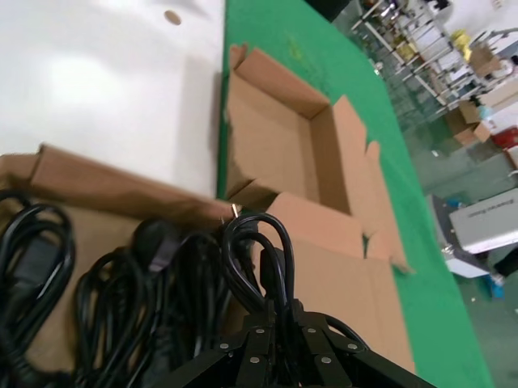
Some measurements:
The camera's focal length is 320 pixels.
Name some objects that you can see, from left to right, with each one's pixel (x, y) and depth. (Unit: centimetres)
small cardboard box: [104, 205]; 27.4 cm
open brown cardboard box: [104, 205]; 27.4 cm
small cardboard box: [286, 136]; 51.9 cm
open brown cardboard box: [305, 160]; 52.7 cm
yellow object: [407, 51]; 429.0 cm
metal frame rack: [436, 64]; 475.7 cm
yellow object: [460, 40]; 407.7 cm
small cardboard box: [465, 125]; 470.1 cm
small cardboard box: [483, 62]; 425.8 cm
white box: [491, 223]; 210.1 cm

